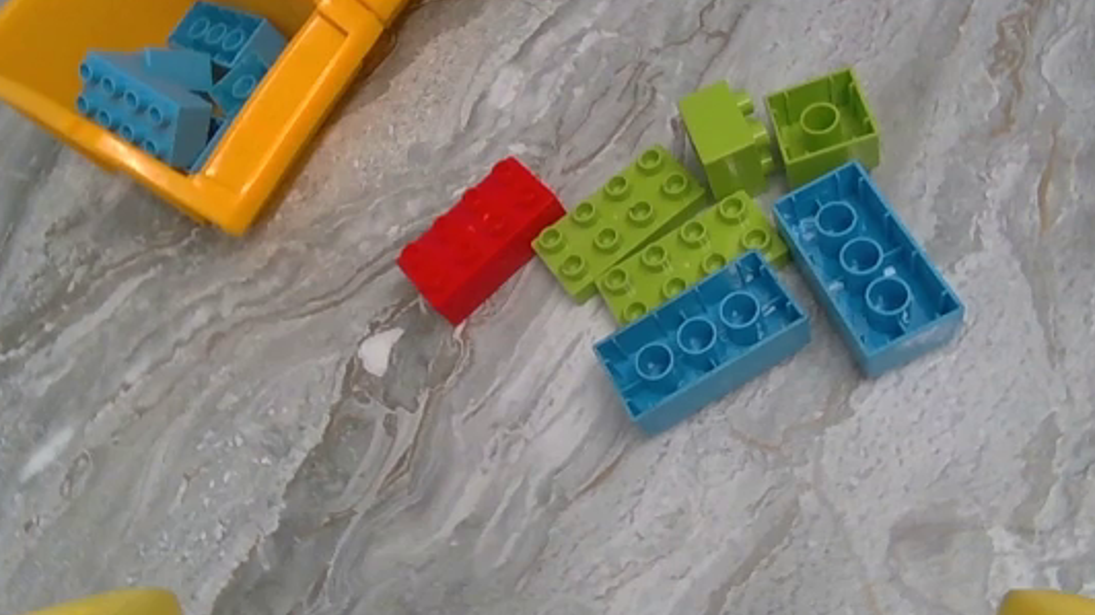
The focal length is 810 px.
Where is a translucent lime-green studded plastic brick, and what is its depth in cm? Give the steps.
Position in the image: (731, 145)
Edges: (707, 86), (753, 194)
Size in the image = √((753 - 707)² + (194 - 86)²) = 117 px
True size ≈ 4.2 cm
Depth = focal length · true size / size in the image = 810 · 4.2 / 117 = 29.1 cm
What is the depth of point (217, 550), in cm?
32.0
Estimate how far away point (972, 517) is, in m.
0.23
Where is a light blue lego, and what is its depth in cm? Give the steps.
Position in the image: (890, 305)
Edges: (817, 181), (921, 353)
Size in the image = √((921 - 817)² + (353 - 181)²) = 201 px
True size ≈ 6.7 cm
Depth = focal length · true size / size in the image = 810 · 6.7 / 201 = 27.0 cm
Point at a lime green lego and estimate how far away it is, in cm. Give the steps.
Position in the image: (653, 196)
Edges: (555, 273), (685, 169)
Size in the image = √((685 - 555)² + (273 - 169)²) = 166 px
True size ≈ 6.2 cm
Depth = focal length · true size / size in the image = 810 · 6.2 / 166 = 30.3 cm
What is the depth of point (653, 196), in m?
0.30
